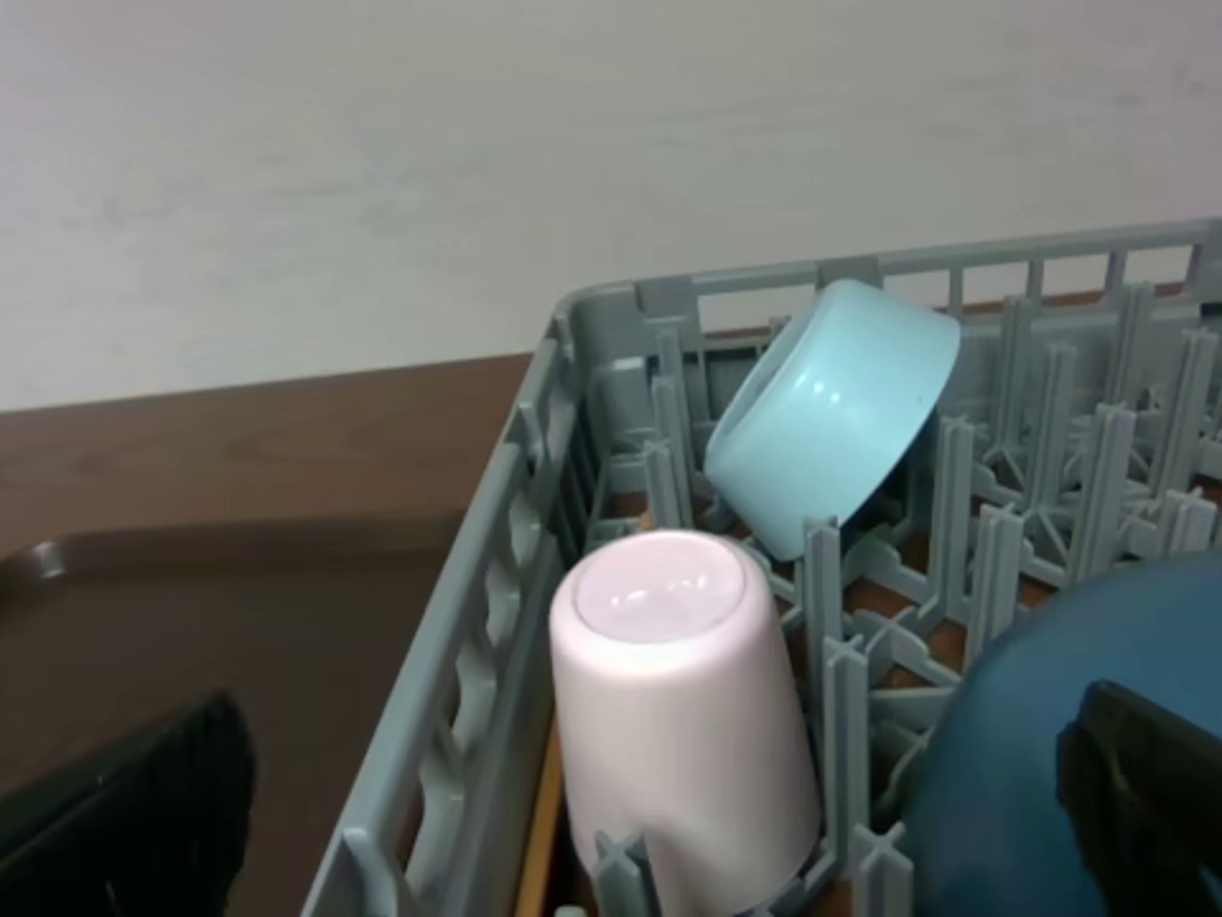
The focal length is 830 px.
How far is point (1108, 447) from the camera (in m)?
0.289
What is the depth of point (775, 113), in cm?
53.9
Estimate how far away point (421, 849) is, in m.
0.196
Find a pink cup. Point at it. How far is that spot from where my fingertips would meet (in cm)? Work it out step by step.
Where the fingertips would meet: at (642, 758), depth ≈ 9.5 cm
Pink cup: at (688, 773), depth ≈ 19.7 cm
Ahead = object depth - fingertip depth = 19.7 - 9.5 = 10.2 cm
Right of the fingertips ≈ 1.1 cm
Down from the fingertips ≈ 4.1 cm
Straight-line distance = √(ahead² + right² + down²) = √(10.2² + 1.1² + 4.1²) = 11.0 cm
